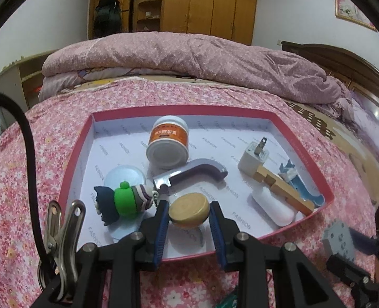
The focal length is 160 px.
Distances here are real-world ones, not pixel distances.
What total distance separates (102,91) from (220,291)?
0.449 meters

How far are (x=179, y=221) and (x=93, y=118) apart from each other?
0.557 feet

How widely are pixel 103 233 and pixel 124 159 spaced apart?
0.083m

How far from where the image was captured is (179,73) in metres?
0.593

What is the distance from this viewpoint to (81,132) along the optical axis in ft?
0.499

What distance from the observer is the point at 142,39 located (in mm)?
540

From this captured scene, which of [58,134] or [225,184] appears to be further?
[58,134]

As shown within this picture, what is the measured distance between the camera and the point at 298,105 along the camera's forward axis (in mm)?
559

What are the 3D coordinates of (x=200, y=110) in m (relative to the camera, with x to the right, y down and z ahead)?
(0.015, -0.061, 0.220)

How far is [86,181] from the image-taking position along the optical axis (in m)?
0.142

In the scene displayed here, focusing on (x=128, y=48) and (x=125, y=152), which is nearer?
(x=125, y=152)

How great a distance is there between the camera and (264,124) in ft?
0.828

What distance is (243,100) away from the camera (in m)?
0.394

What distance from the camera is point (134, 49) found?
0.514 m

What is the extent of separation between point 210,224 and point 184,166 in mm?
64

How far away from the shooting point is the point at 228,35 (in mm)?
2179

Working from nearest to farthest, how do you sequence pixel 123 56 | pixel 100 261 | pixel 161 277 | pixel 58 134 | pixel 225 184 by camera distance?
pixel 100 261, pixel 161 277, pixel 225 184, pixel 58 134, pixel 123 56

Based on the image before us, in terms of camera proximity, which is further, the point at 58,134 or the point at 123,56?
the point at 123,56

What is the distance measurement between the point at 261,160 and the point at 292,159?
92mm

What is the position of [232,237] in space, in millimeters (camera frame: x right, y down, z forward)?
(23, 44, 75)

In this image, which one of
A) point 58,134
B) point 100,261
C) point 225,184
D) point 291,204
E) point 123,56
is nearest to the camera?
point 100,261

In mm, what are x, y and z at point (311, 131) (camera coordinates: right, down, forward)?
(309, -64, 322)

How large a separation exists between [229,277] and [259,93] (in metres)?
0.524
